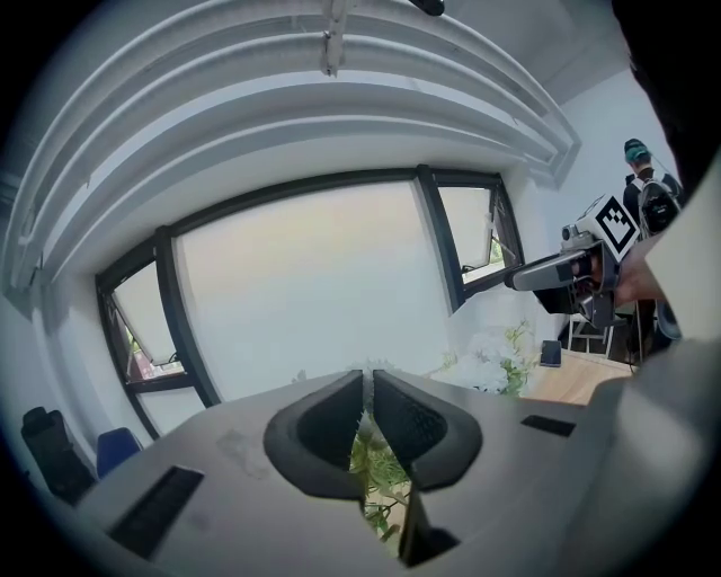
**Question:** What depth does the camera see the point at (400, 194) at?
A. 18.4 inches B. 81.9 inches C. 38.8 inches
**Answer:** C.

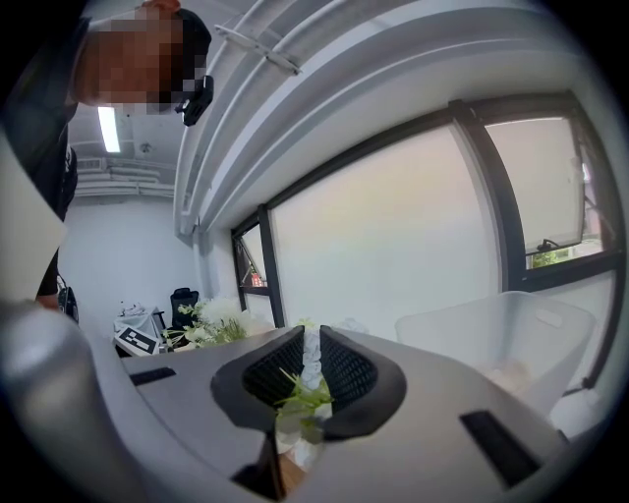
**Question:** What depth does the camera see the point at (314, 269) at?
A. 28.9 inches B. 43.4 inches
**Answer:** B.

